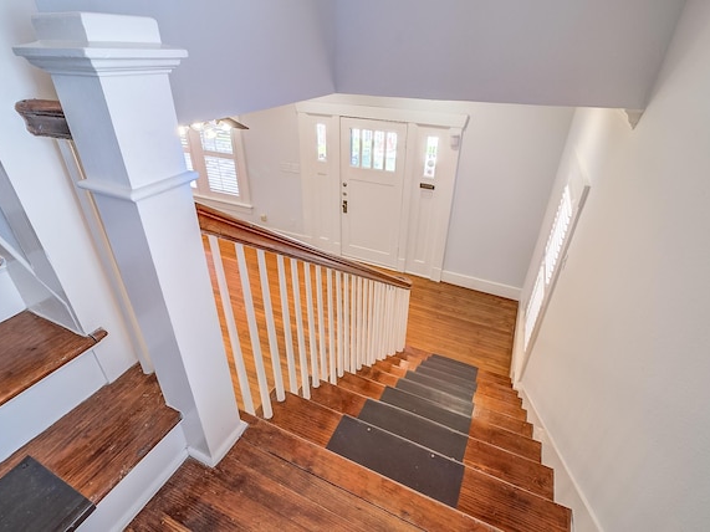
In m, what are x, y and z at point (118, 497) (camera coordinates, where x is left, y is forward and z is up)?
(0.61, 0.96, -0.60)

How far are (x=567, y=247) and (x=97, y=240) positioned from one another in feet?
7.47

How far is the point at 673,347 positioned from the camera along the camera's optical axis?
1.07 meters

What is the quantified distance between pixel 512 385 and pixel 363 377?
134 centimetres

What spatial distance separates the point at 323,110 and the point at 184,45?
124 inches

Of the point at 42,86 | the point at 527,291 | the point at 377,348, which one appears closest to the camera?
the point at 42,86

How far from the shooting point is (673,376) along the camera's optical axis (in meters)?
1.06

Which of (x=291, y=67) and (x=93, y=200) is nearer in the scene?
(x=93, y=200)

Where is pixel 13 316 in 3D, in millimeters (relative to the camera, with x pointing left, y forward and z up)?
(949, 1027, -140)

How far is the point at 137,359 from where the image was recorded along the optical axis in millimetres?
1167

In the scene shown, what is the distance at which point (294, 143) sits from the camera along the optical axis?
445 centimetres

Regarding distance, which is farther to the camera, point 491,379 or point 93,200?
point 491,379

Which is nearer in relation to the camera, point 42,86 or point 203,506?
point 42,86

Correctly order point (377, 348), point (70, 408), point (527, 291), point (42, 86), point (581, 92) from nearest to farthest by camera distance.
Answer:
point (42, 86) < point (70, 408) < point (581, 92) < point (377, 348) < point (527, 291)

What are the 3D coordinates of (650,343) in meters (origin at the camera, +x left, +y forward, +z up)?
(-0.92, 1.18, -0.24)

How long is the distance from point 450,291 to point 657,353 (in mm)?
3178

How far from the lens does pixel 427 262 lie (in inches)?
175

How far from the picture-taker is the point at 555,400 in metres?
1.98

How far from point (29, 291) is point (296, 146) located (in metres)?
3.77

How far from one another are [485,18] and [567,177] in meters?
1.70

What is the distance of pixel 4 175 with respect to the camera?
77cm

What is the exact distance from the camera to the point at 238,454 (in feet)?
4.02

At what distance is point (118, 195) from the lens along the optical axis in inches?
28.9
